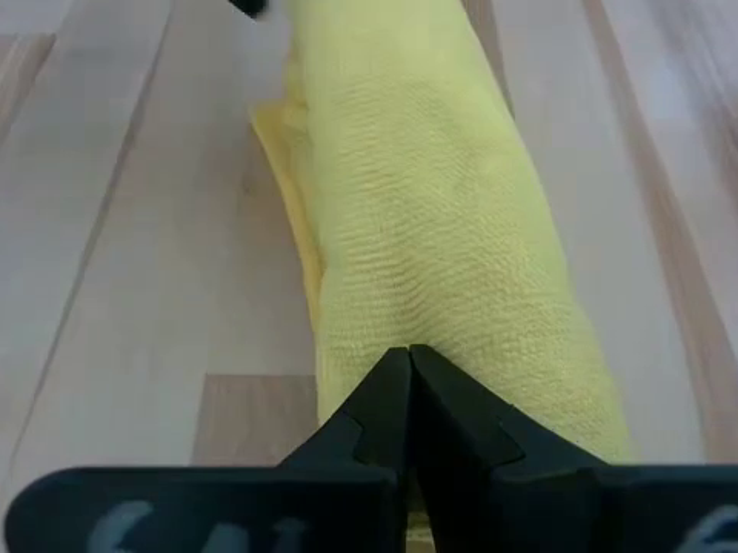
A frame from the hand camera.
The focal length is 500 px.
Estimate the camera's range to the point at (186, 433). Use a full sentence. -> The estimated depth of the point at (186, 433) from the camera is 0.118 m.
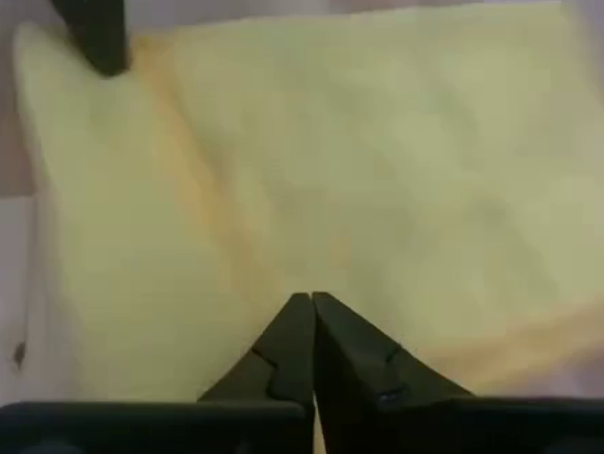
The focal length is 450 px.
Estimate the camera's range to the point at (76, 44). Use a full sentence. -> The estimated depth of the point at (76, 44) from the camera is 0.159 m.
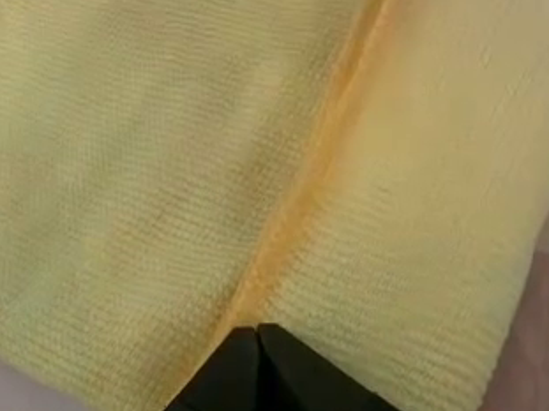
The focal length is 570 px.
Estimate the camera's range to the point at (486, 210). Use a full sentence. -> The estimated depth of the point at (486, 210) from the camera is 0.124 m.
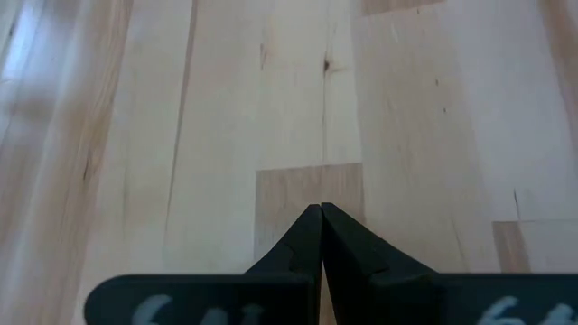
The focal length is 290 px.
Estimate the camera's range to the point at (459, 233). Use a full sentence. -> The estimated depth of the point at (459, 233) from the camera is 0.105 m.
